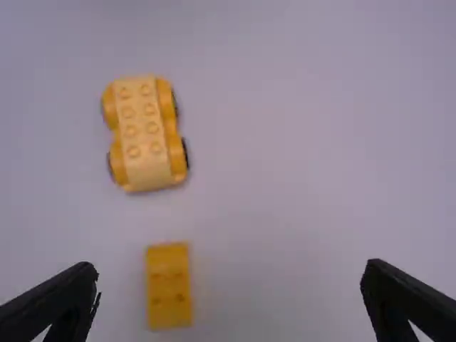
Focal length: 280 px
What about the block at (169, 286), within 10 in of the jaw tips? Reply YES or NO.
YES
